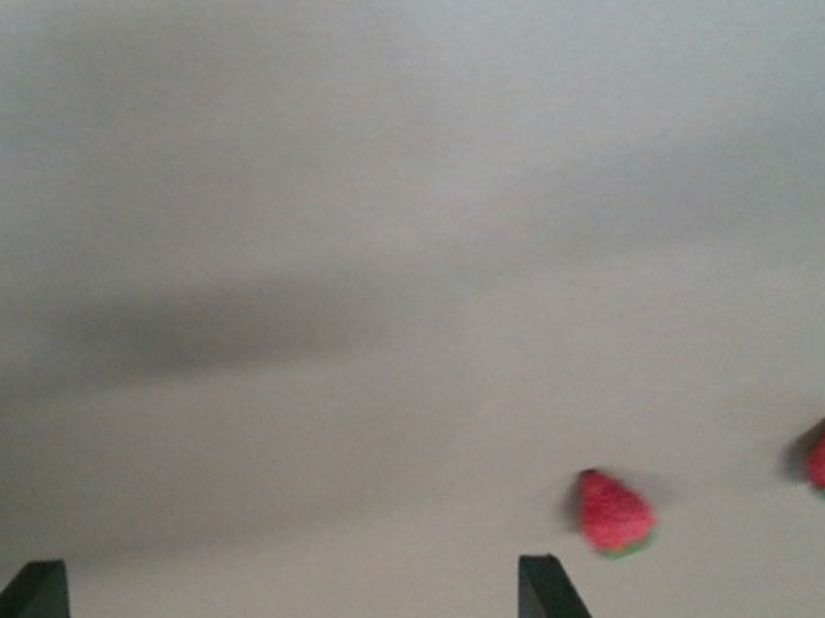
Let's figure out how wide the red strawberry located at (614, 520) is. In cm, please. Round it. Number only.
3

